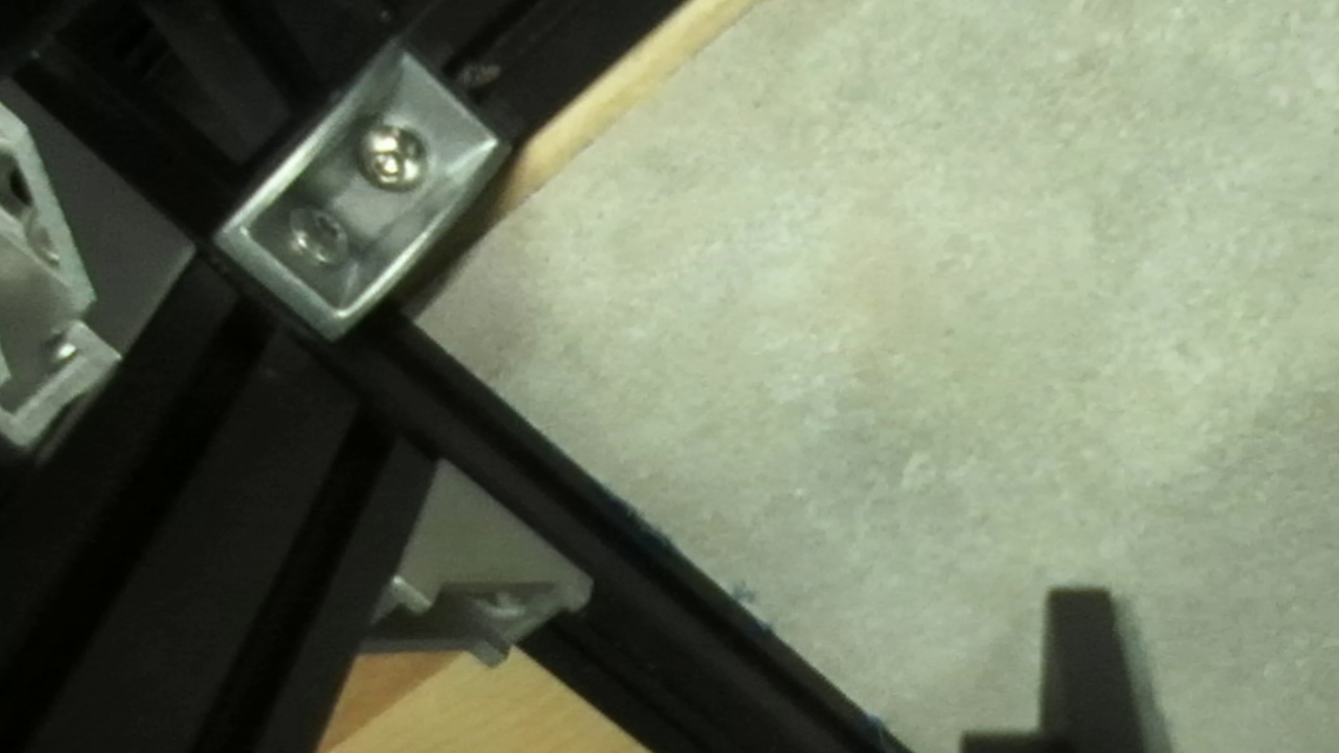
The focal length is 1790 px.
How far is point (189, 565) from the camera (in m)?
0.19
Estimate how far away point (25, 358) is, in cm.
20.7
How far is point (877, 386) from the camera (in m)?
0.26
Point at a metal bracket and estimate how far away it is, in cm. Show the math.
Pixel: (366, 194)
Endpoints: (275, 295), (455, 96)
Size in pixels = √((455 - 275)² + (295 - 96)²) = 268 px
Actual size ≈ 3.4 cm
Distance = focal length × actual size / size in pixels = 1790 × 3.4 / 268 = 22.7 cm
